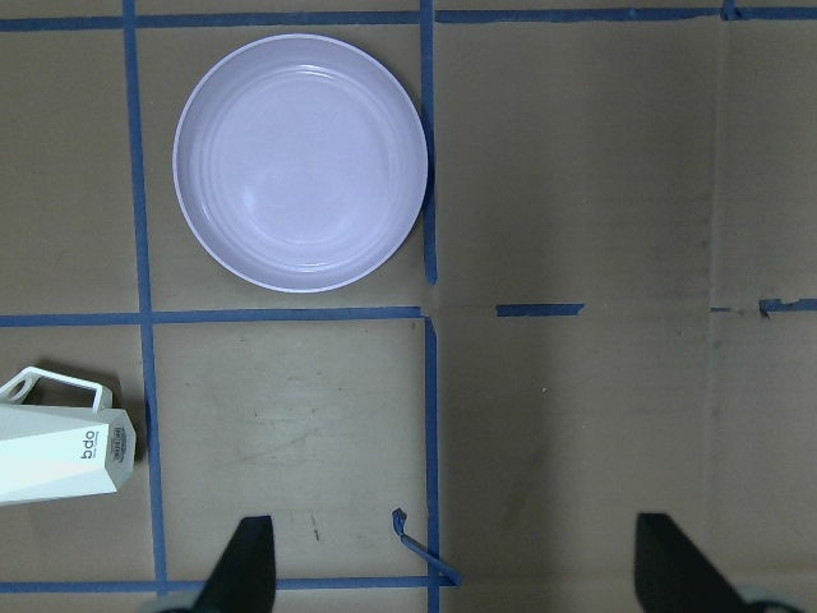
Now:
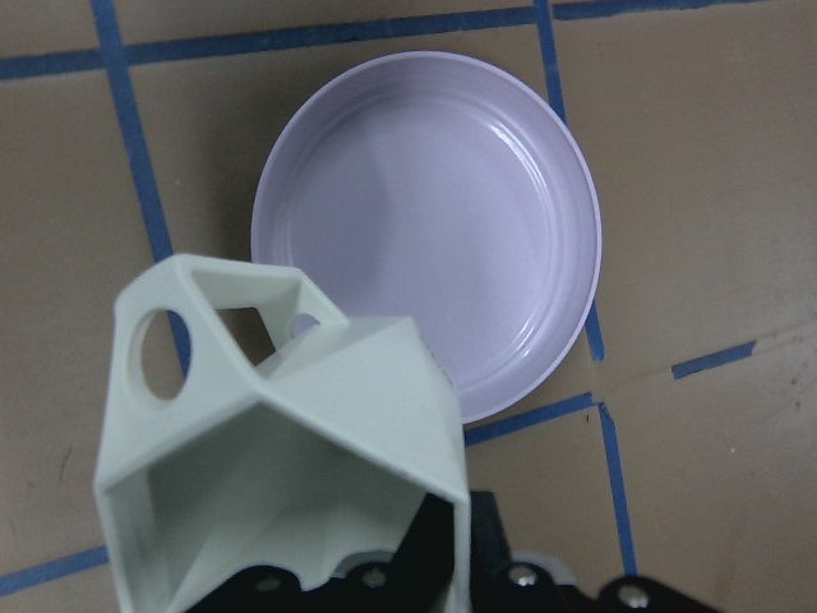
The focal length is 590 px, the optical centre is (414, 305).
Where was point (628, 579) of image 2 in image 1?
on the gripper
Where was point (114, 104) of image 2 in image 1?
[124, 49]
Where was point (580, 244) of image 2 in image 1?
[416, 189]
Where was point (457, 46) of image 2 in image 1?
[353, 35]
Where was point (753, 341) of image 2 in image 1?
[581, 304]
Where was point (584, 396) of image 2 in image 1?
[414, 308]
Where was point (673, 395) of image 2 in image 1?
[494, 328]
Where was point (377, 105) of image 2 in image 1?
[281, 68]
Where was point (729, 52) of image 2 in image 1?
[594, 61]
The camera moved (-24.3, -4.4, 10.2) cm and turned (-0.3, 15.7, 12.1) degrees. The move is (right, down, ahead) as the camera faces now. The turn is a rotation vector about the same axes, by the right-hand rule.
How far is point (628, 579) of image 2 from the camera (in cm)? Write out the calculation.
Match in image 1: it moves with the camera, so can't triangulate
Depth: about 10.9 cm
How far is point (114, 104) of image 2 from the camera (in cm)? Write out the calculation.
Match in image 1: (124, 49)
Lens distortion: small
Without the rotation = (124, 49) rotated by (0.3, -15.7, -12.1) degrees = (-179, 89)
Shift in x = -179 - 114 = -293 px
Pixels from centre = -179 - 414 = -593 px
Depth = (focal length * move right - pixels from centre * move ahead) / shift = (590 * (-24.3) - (-593) * 10.2) / (-293) = (-14337 - (-6048.6)) / (-293) = -8288.4 / (-293) = 28.3 cm
